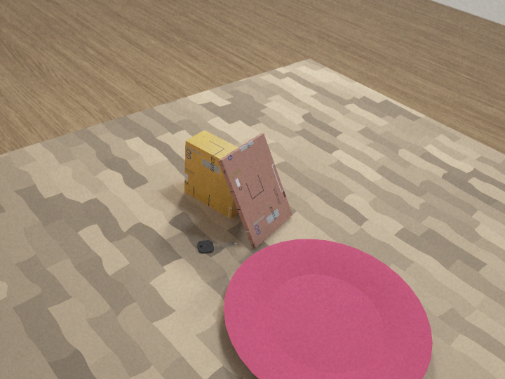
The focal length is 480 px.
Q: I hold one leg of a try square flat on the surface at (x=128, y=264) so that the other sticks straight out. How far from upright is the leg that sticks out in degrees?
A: 0
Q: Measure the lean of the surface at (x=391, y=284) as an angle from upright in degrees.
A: 76
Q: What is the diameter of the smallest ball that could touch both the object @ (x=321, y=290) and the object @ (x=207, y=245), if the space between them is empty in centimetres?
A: 4
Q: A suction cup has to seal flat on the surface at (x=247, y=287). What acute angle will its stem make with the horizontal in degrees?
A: 76
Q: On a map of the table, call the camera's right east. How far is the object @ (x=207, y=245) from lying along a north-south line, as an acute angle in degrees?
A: 72
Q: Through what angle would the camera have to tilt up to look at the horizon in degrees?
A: 38
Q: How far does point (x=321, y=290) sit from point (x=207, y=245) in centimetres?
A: 16
